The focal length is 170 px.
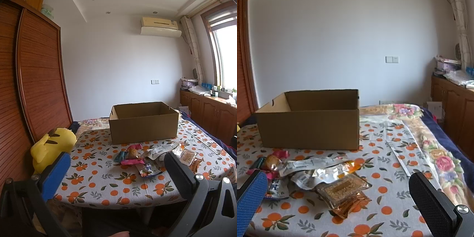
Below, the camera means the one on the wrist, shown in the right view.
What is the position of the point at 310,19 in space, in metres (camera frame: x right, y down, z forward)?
(-0.561, -1.301, 1.893)

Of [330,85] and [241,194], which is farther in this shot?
[330,85]

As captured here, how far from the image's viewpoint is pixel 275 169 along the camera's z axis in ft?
1.19

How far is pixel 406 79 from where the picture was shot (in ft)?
7.30

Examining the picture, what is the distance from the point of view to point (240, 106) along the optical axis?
43.53 inches

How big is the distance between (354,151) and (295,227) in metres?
0.27

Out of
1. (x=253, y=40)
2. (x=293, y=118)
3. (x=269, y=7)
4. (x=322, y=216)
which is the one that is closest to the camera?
(x=322, y=216)

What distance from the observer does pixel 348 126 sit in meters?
0.45

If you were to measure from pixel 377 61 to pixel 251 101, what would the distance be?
158.7cm

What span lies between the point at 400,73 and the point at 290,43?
152.0cm

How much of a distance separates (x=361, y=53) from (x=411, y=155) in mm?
1897

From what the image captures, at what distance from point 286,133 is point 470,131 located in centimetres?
163.2

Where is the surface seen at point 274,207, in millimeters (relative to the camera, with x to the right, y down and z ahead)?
(-156, 177, 275)

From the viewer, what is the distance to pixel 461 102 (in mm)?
1541

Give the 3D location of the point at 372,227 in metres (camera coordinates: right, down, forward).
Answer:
(0.034, 0.186, 0.247)

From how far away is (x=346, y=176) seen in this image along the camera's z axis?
349 millimetres

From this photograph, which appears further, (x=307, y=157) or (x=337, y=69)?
(x=337, y=69)

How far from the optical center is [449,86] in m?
1.76

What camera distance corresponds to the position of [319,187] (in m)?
0.32

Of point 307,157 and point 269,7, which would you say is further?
point 269,7

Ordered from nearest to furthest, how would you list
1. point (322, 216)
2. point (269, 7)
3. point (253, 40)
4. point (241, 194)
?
point (241, 194) < point (322, 216) < point (269, 7) < point (253, 40)

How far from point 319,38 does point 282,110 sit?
173.4cm

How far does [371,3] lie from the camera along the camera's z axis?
1837 millimetres
